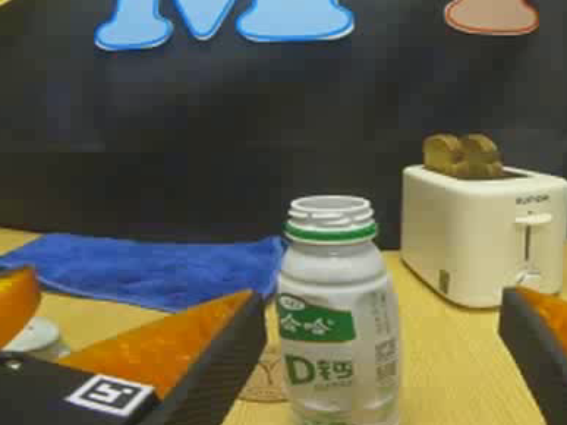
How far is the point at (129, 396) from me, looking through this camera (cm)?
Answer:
8.4cm
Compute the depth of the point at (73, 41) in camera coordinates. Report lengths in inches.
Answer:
27.1in
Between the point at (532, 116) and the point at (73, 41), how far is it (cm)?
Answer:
73.0cm
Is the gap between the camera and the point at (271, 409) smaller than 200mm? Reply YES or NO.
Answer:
NO
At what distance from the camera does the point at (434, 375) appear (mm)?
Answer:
318mm
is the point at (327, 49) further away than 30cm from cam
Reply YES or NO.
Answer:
YES
